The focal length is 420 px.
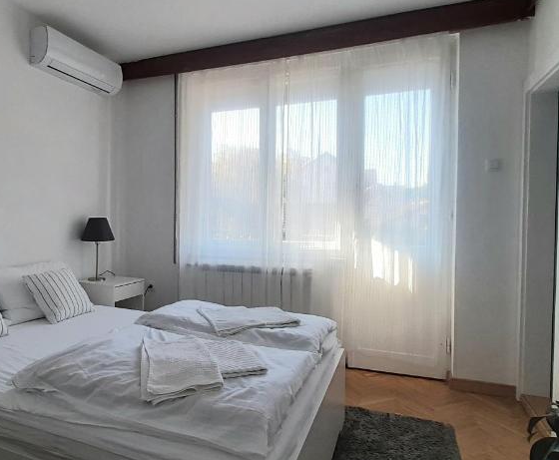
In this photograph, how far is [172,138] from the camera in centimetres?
399

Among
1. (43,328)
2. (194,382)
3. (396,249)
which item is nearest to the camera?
(194,382)

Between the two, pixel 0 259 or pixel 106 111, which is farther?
pixel 106 111

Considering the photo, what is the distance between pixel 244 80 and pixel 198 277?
1.88 metres

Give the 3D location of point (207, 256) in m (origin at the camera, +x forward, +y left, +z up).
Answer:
(3.91, 0.71, -0.25)

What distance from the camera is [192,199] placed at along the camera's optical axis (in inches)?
154

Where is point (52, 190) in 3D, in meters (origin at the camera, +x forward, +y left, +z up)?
(3.19, 1.88, 0.33)

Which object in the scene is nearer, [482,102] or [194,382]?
[194,382]

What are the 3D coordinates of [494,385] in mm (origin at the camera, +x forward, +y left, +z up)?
(3292, -1495, -1114)

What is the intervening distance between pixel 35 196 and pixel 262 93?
211 centimetres

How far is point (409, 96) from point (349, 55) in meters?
0.59

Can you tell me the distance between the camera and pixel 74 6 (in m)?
2.82

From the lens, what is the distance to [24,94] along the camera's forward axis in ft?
9.45

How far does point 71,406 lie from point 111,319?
1298mm

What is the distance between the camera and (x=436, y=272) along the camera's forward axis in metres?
3.44

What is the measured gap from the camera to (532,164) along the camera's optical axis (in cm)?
315

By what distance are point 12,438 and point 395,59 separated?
3.48 metres

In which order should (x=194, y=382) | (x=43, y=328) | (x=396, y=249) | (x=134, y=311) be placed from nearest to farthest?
(x=194, y=382) → (x=43, y=328) → (x=134, y=311) → (x=396, y=249)

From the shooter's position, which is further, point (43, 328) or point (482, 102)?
point (482, 102)

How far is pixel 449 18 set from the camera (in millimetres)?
3197

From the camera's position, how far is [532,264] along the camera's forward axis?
10.3 ft

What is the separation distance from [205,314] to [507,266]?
2.20 metres

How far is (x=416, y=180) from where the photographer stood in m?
3.44
